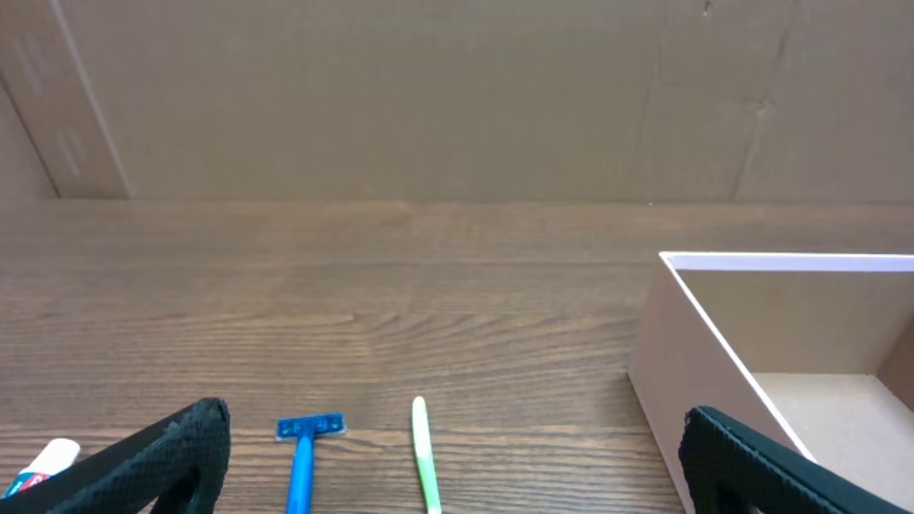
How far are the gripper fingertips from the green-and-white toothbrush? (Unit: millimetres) 218 mm
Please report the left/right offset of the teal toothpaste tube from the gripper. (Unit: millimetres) Left by 223 mm
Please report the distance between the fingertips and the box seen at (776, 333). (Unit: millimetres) 322 mm
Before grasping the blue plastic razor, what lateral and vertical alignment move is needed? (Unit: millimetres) Left by 97 mm, down by 148 mm
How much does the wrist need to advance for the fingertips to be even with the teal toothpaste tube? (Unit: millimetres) 108 mm
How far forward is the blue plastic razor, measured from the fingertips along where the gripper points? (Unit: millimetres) 138 mm
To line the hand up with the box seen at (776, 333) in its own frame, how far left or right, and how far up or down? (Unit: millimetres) Right by 225 mm, down by 118 mm
